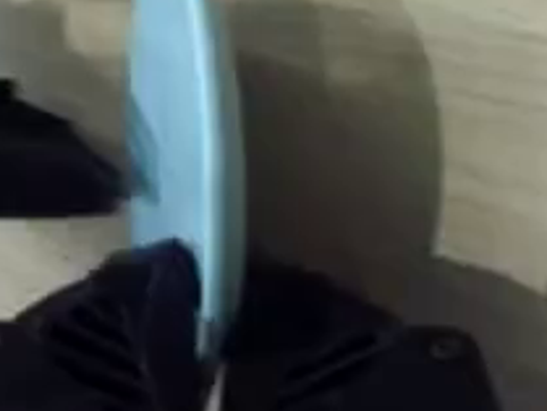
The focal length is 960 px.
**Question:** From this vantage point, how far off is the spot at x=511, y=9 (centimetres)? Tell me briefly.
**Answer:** The estimated depth of the spot at x=511, y=9 from the camera is 19.1 centimetres.

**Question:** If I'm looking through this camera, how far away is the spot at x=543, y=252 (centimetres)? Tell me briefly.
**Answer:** The z-distance from the camera to the spot at x=543, y=252 is 19.0 centimetres.

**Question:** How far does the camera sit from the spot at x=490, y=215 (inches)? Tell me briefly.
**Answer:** Measured from the camera, the spot at x=490, y=215 is 7.8 inches away.

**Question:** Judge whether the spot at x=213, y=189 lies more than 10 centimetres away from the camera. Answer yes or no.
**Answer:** yes

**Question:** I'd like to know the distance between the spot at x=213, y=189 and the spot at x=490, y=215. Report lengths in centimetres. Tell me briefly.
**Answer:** The straight-line distance between the spot at x=213, y=189 and the spot at x=490, y=215 is 5.9 centimetres.

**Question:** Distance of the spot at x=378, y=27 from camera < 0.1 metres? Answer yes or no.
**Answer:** no

